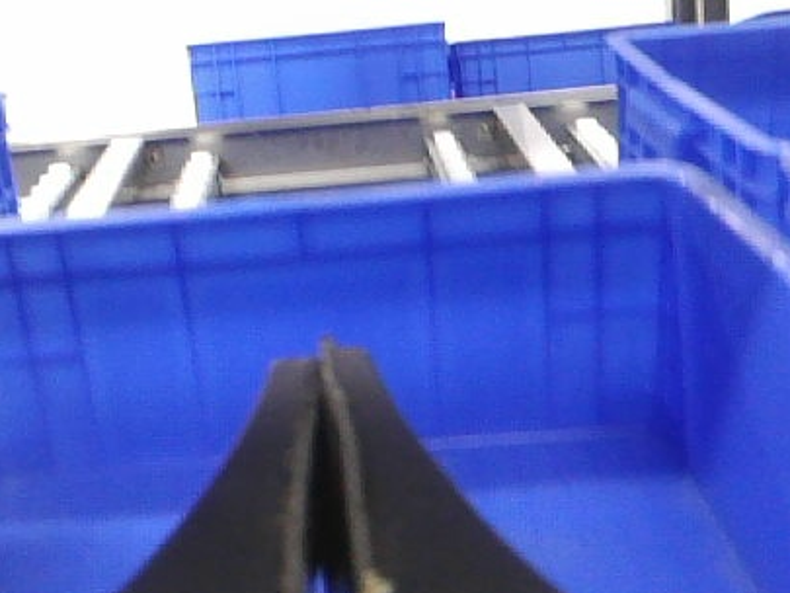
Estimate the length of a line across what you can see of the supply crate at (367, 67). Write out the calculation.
Physical size ≈ 41.8 cm
Edges: (194, 84), (447, 60)
Size in the image = sqrt((447 - 194)^2 + (84 - 60)^2) = 254 px
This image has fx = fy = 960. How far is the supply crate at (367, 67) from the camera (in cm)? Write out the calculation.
Distance from the camera = focal length * physical size / size in the image = 960 * 41.8 / 254 = 158.0 cm
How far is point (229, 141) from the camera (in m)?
1.22
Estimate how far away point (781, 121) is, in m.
0.84
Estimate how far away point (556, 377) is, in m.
0.56
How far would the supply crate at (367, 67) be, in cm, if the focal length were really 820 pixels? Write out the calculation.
Distance from the camera = focal length * physical size / size in the image = 820 * 41.8 / 254 = 134.9 cm
